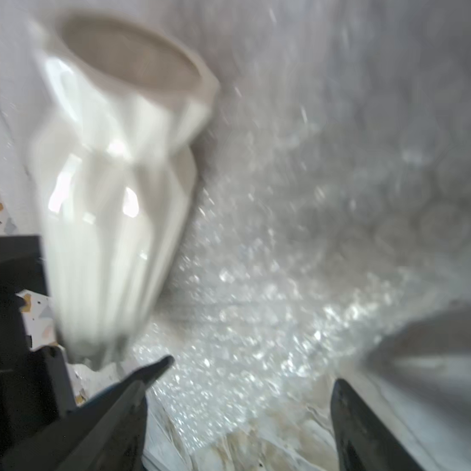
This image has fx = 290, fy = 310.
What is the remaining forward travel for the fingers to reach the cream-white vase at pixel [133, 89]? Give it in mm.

19 mm.

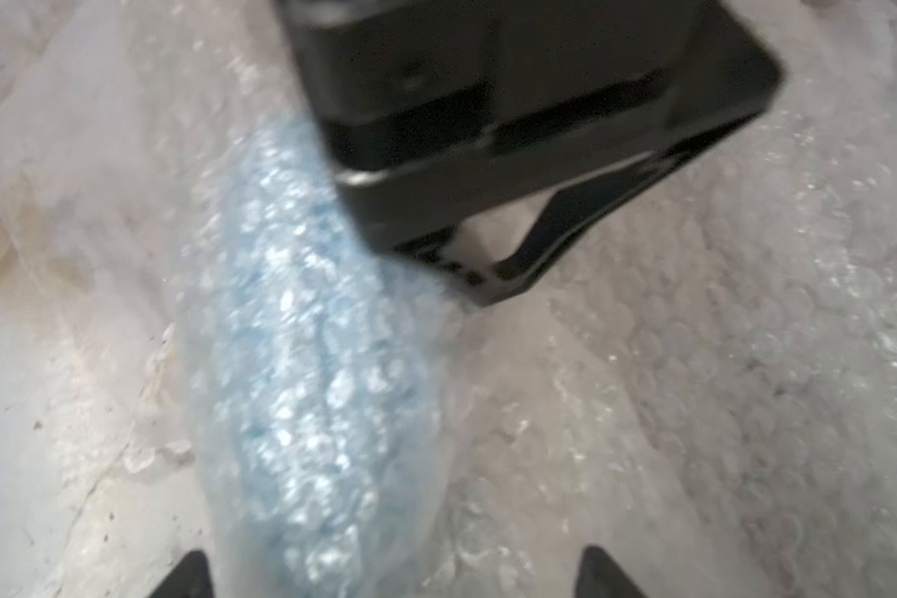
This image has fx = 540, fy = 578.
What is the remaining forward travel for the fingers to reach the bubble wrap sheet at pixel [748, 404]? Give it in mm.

72 mm.

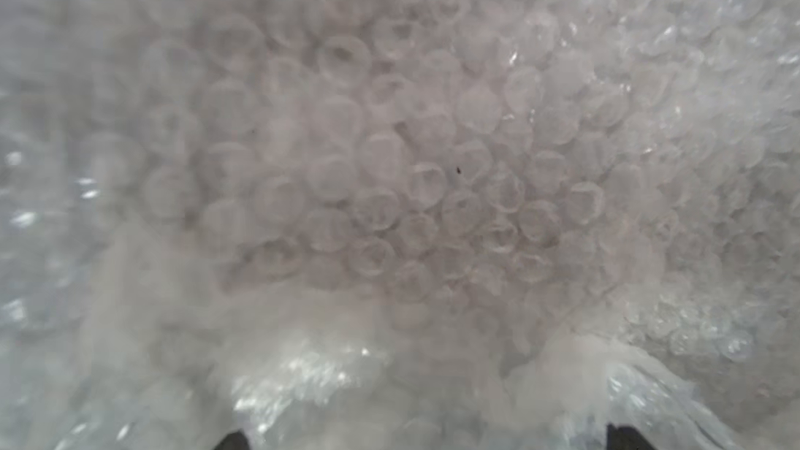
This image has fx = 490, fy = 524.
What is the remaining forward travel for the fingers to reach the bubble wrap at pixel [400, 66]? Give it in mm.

27 mm.

